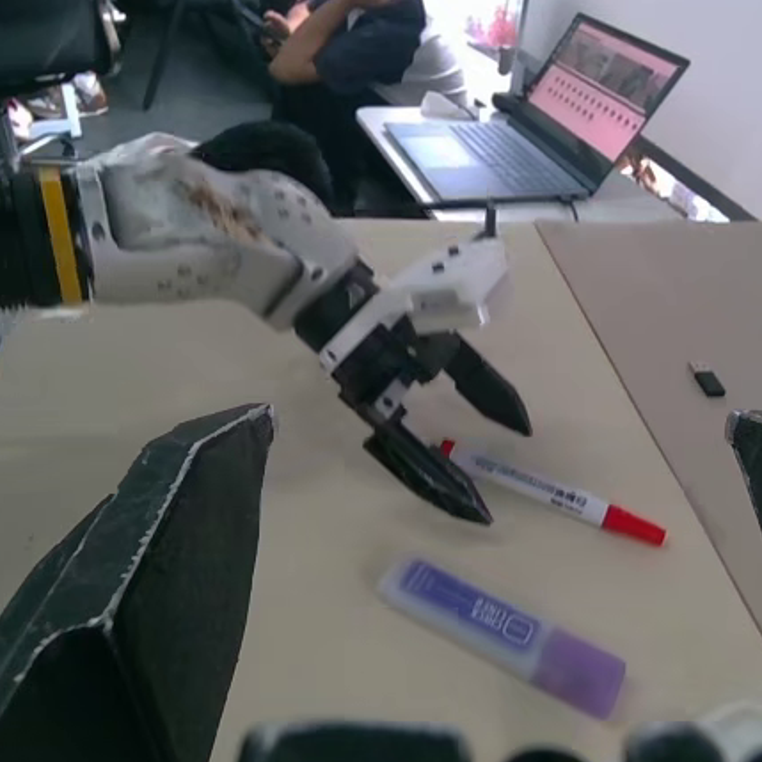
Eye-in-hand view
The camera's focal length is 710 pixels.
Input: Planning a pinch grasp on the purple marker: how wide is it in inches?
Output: 1.0in
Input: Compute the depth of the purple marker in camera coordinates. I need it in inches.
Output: 11.7in
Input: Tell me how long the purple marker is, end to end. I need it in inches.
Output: 4.3in
